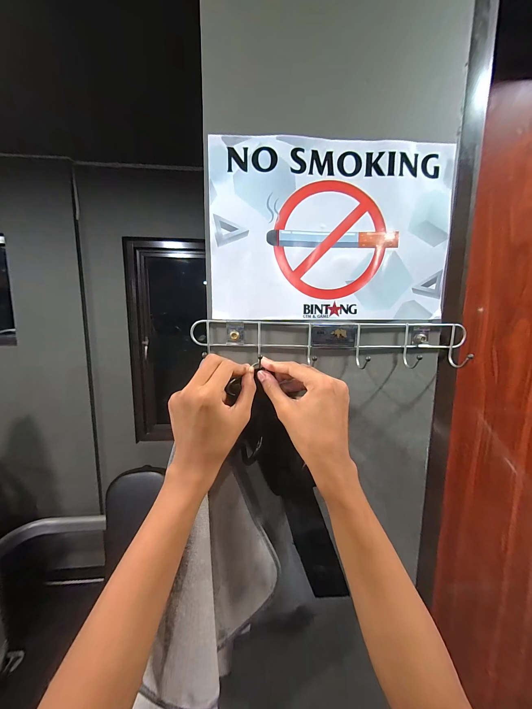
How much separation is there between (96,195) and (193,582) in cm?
157.2

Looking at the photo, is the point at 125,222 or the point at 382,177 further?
the point at 125,222

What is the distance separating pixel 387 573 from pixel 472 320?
383mm

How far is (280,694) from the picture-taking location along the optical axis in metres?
0.399

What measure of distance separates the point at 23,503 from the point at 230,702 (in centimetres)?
177.9

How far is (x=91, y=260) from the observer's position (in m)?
1.294

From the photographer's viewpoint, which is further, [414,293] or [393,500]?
[393,500]

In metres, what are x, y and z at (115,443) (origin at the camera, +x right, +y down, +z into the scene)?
(-0.872, 0.514, 1.419)

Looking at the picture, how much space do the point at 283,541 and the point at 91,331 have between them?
143.9cm

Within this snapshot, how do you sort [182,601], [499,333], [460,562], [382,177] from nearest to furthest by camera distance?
[182,601] → [382,177] → [499,333] → [460,562]

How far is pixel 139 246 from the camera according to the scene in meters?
1.335

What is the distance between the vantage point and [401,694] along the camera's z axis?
0.220m

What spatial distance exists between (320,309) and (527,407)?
40.7 centimetres

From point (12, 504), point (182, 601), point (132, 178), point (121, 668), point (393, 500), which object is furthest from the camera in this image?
point (12, 504)

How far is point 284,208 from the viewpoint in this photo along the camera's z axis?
0.958 ft

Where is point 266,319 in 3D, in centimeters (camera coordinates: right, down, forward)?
(0.1, -4.4, 31.0)

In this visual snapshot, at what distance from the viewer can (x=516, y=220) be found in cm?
37.3

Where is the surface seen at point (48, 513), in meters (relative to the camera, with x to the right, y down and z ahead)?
(-1.333, 0.972, 1.500)

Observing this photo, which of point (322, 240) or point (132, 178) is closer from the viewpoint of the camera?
point (322, 240)

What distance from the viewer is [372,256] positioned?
0.305 meters

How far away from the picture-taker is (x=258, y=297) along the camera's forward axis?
12.00 inches

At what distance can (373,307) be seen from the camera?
0.315m

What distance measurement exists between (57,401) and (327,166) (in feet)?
5.520
